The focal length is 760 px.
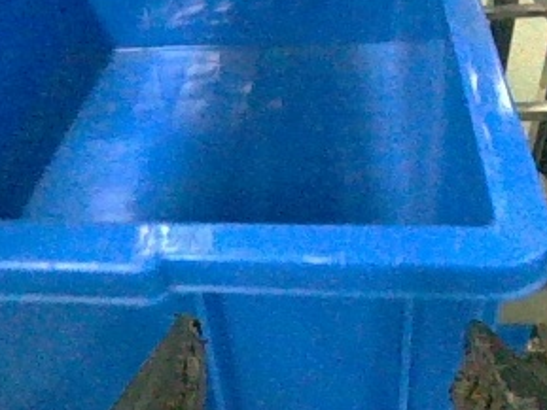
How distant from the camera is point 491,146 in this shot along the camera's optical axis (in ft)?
0.86

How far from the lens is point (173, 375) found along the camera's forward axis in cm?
8.6

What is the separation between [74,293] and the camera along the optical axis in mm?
232

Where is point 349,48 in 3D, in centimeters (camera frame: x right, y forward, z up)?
(6.9, 69.0, 14.4)

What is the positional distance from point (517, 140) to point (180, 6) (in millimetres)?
488

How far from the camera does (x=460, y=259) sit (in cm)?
22.0

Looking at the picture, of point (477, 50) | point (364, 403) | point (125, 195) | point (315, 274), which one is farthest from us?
point (125, 195)

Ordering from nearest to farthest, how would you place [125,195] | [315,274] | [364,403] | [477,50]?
1. [315,274]
2. [364,403]
3. [477,50]
4. [125,195]

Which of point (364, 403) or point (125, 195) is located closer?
point (364, 403)

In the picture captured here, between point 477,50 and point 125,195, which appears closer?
point 477,50

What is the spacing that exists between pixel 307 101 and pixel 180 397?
55.2 cm

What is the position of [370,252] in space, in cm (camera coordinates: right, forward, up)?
(2.8, 22.4, -1.4)

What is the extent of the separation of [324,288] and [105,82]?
1.636ft

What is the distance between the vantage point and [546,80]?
1.22m

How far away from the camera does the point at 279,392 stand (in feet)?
0.90

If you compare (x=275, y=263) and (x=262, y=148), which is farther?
(x=262, y=148)

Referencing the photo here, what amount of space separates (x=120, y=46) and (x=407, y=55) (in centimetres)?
29.4

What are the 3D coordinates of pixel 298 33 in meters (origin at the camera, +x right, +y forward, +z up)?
(0.023, 0.695, 0.160)

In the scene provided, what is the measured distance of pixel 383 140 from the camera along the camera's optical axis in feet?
1.88

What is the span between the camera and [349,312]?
0.24m

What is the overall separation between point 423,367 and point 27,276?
0.13m

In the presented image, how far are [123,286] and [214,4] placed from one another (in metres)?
0.51

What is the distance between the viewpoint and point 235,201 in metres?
0.53
